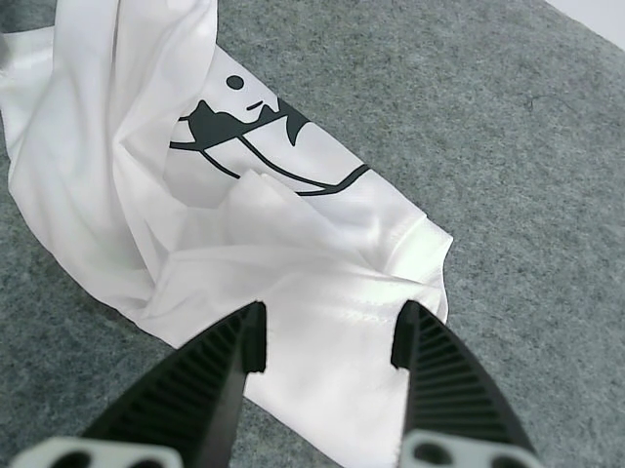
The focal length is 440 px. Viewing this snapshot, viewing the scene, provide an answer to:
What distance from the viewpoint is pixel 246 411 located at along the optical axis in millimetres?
189

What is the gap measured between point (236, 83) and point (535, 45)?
0.662ft

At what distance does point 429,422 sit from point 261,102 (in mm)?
197

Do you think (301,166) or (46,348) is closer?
(46,348)

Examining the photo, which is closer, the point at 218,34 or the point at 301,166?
the point at 301,166

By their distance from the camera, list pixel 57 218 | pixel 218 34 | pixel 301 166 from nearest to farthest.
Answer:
pixel 57 218, pixel 301 166, pixel 218 34

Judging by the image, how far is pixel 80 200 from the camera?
18.8cm

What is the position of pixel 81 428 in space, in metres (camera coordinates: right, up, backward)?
(-0.096, -0.079, -0.179)

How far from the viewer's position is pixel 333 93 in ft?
0.845

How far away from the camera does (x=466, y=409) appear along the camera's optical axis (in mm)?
86

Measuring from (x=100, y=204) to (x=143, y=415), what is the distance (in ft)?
0.426

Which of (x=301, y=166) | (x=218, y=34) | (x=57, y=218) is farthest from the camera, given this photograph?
(x=218, y=34)

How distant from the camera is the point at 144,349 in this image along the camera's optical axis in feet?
0.632

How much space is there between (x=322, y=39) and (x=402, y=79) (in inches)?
2.16

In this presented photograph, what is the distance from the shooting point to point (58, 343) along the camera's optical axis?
189 millimetres

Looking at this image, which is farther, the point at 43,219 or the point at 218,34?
the point at 218,34

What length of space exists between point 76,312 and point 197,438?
5.56 inches

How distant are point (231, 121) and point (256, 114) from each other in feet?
0.045

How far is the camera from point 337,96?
25.7cm

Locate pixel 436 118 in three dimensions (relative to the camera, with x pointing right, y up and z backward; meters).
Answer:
(0.069, 0.069, -0.262)

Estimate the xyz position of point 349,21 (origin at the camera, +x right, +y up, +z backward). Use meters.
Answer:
(0.019, 0.134, -0.279)

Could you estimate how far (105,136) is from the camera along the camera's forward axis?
7.57 inches

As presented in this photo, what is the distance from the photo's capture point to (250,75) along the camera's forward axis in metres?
0.247
